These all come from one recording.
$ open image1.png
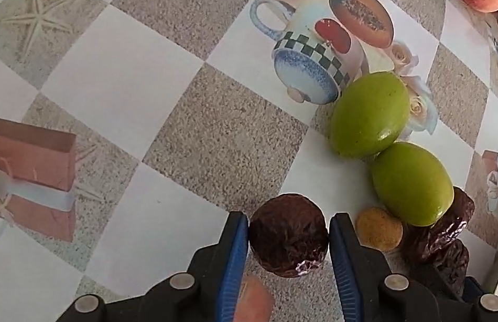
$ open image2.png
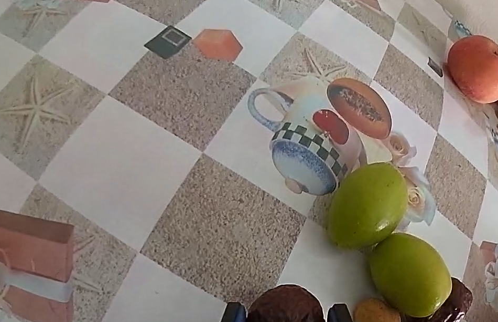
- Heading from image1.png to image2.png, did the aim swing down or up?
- up
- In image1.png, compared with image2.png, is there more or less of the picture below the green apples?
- more
